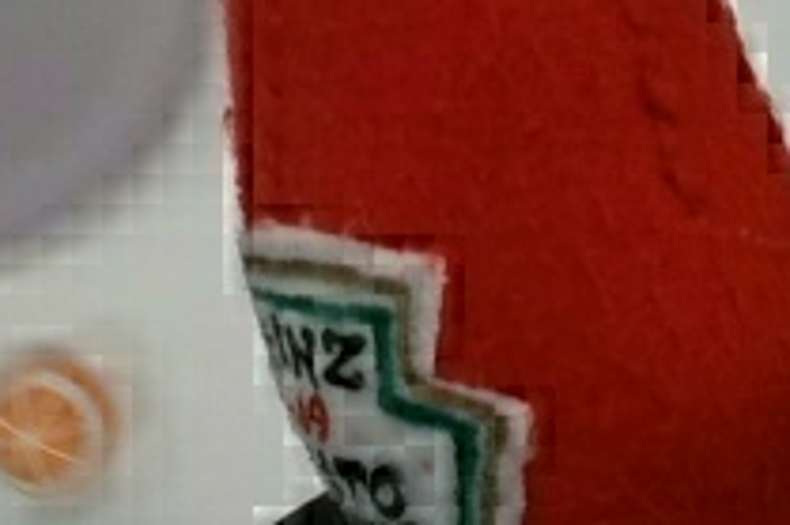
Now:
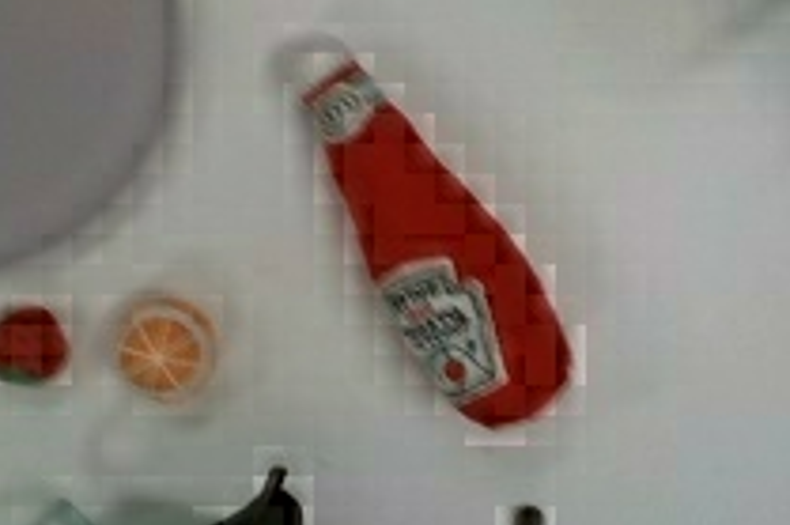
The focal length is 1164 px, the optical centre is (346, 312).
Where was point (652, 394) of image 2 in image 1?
hidden
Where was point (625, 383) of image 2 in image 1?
hidden
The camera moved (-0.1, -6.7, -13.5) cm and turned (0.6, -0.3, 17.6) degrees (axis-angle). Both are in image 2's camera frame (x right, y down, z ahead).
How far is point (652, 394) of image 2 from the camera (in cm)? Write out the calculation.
Same point in image 1: hidden, so can't triangulate
Depth ≈ 53.3 cm
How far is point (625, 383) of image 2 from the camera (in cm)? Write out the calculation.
Same point in image 1: hidden, so can't triangulate
Depth ≈ 53.3 cm
